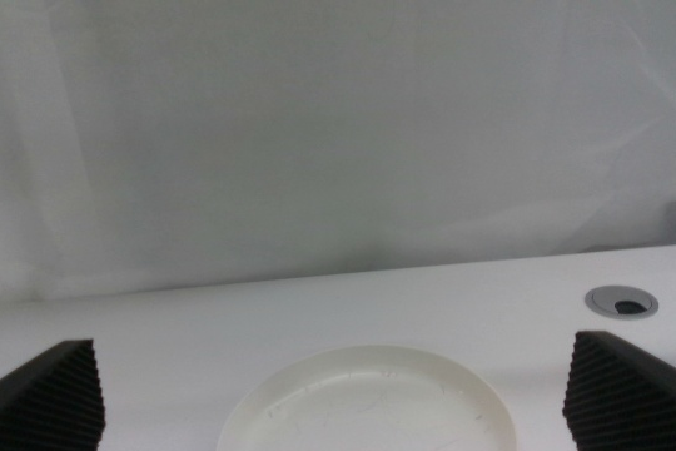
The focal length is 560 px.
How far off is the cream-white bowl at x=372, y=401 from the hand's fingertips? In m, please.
0.298 m
